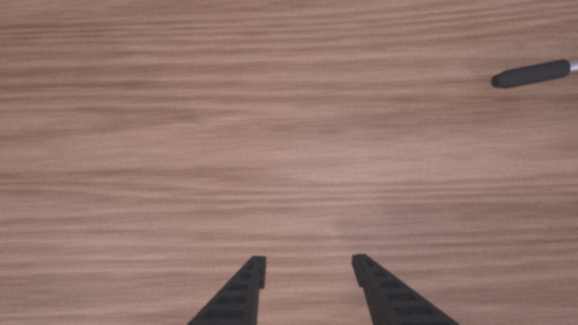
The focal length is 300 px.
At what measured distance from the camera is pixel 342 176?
17.8 cm

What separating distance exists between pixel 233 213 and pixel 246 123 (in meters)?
0.056

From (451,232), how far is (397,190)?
0.124 feet

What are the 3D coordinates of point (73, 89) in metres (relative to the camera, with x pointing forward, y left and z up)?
(0.192, 0.140, 0.047)

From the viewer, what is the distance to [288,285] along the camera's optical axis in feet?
0.551

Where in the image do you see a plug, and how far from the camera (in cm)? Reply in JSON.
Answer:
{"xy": [534, 74], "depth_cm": 17.5}

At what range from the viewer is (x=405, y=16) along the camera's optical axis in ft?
0.640

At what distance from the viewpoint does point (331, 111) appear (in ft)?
0.607

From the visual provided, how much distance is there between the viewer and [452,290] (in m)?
0.165

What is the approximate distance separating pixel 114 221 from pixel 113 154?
4.1 centimetres

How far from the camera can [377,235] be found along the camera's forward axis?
0.563ft

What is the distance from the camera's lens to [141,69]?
193 millimetres

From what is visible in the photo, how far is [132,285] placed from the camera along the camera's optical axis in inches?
6.69

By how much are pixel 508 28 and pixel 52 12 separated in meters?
0.304

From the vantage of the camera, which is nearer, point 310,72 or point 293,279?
point 293,279

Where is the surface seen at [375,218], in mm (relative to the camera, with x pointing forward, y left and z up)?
(173, -51, -33)

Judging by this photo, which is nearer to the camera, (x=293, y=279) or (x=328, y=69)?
(x=293, y=279)
